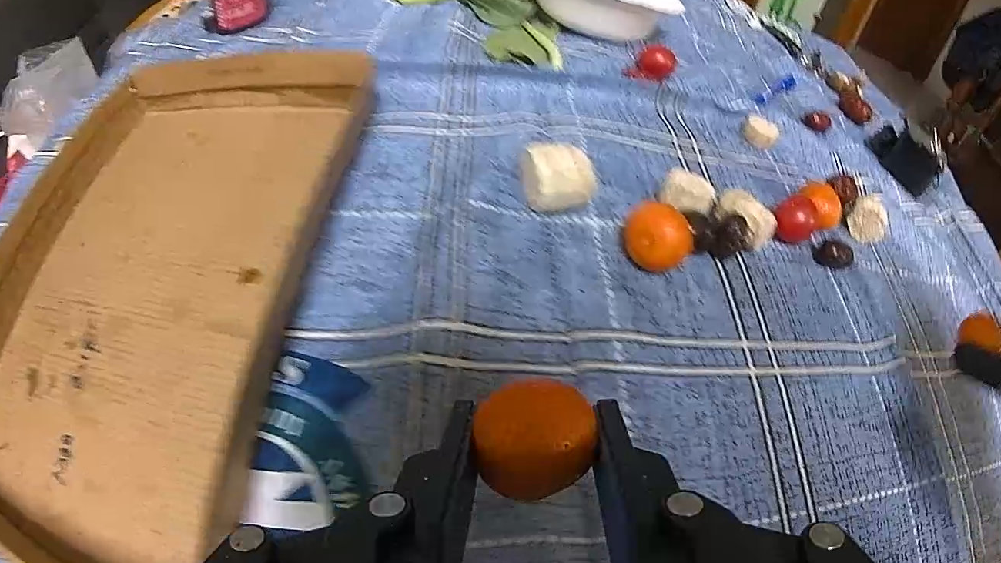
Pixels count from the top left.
Q1. If a photographer sorted just the tomato at (797,214) and the orange at (536,430) into near and far layers, would the tomato at (797,214) go in the foreground or the background?
A1. the background

Q2. If both were identical tools, which would look larger to this wrist camera, the orange at (536,430) or the tomato at (797,214)?
A2. the orange

Q3. The tomato at (797,214) lands on which side, left or right, if the image is flipped side-to-side?
A3. left

Q4. Suppose someone at the camera is told the tomato at (797,214) is leftward of the orange at (536,430). Were they told the truth?
A4. no

